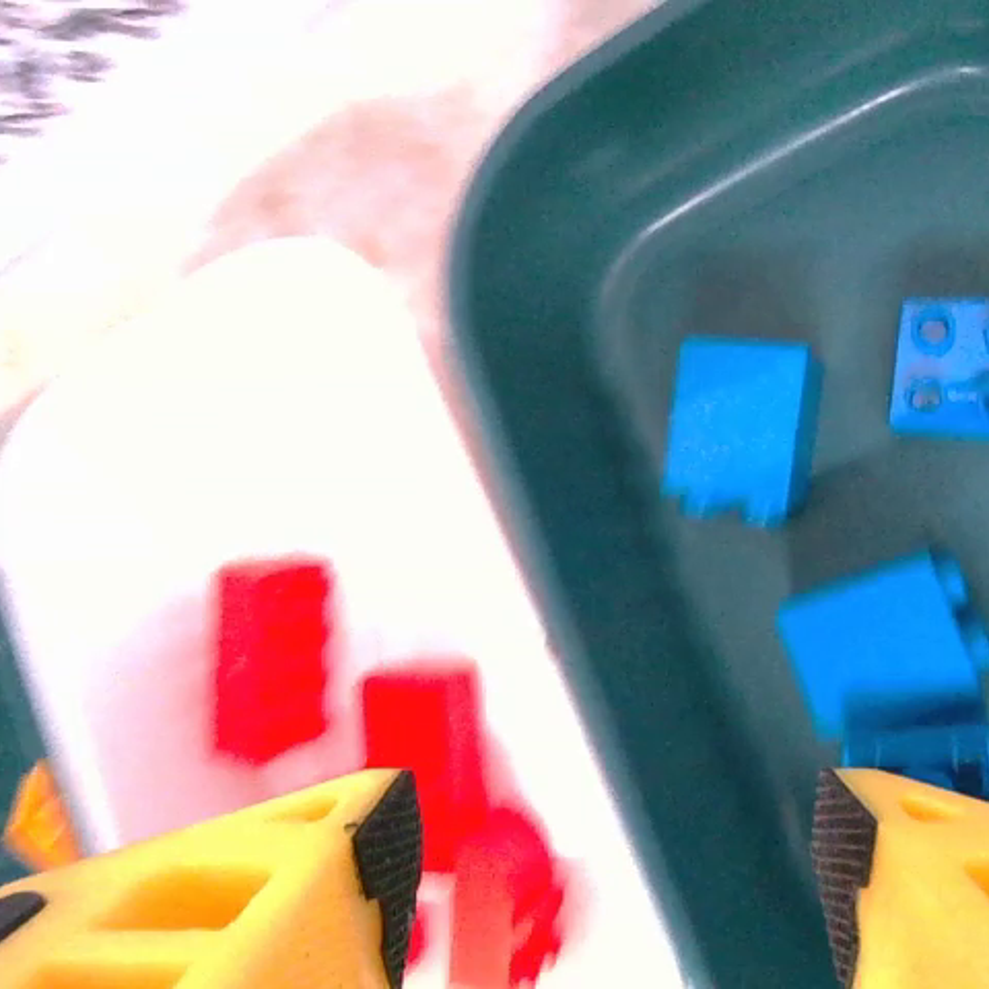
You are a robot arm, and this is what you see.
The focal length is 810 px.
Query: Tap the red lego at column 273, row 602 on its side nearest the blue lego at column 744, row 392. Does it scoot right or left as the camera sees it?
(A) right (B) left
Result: (B) left
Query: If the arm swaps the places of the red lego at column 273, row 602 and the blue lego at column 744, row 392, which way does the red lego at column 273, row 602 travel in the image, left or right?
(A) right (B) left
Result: (A) right
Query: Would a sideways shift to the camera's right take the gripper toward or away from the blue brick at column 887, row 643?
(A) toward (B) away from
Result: (A) toward
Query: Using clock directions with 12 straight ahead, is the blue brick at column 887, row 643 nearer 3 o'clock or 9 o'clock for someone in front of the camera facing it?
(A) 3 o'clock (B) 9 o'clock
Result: (B) 9 o'clock
